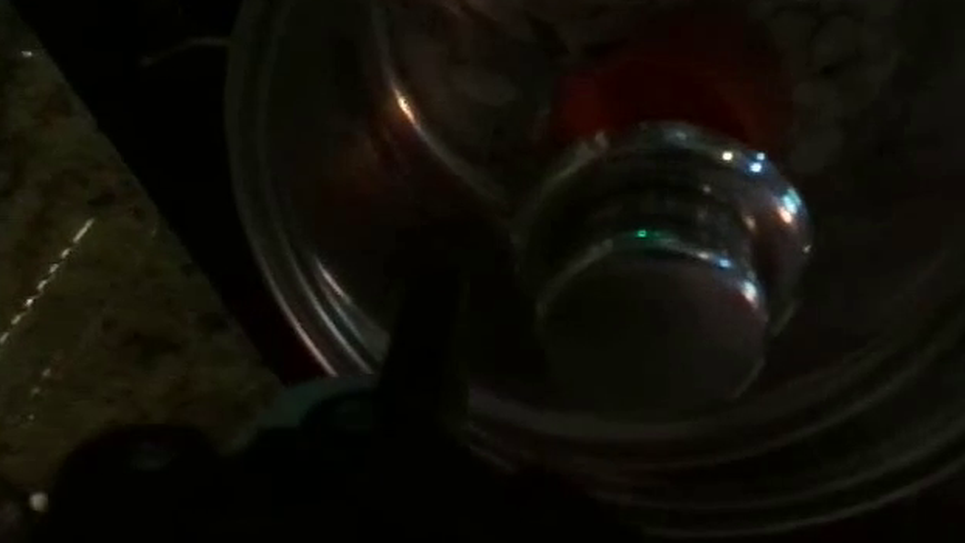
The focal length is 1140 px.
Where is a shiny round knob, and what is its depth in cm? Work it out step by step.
Location: (664, 239)
Edge pixels: (635, 129), (702, 406)
Apparent size = √((702 - 635)² + (406 - 129)²) = 285 px
Physical size ≈ 5.4 cm
Depth = focal length × physical size / apparent size = 1140 × 5.4 / 285 = 21.6 cm
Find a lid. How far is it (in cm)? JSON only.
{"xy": [644, 58], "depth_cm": 29.2}
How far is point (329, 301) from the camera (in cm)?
27.9
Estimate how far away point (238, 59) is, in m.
0.244
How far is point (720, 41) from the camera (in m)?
0.306
